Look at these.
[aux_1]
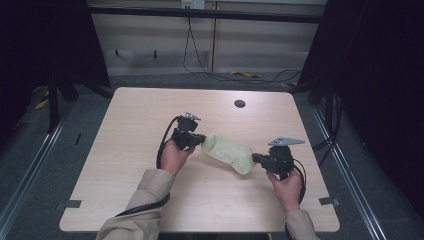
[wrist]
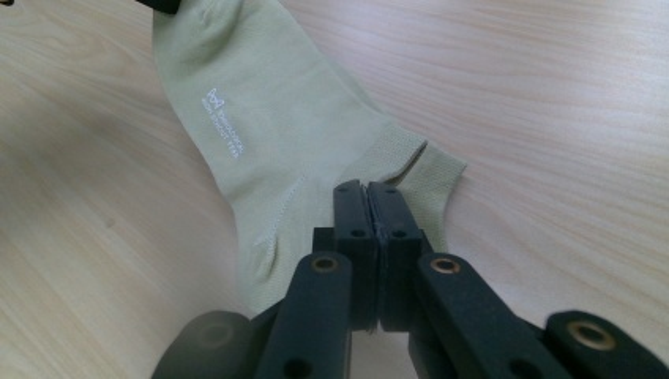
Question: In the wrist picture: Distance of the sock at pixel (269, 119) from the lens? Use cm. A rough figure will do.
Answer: 19

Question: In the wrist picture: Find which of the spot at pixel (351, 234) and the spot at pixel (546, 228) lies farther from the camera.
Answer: spot at pixel (546, 228)

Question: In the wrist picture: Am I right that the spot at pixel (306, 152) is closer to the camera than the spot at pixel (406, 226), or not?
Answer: no

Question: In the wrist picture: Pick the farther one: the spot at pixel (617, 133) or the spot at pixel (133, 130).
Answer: spot at pixel (133, 130)

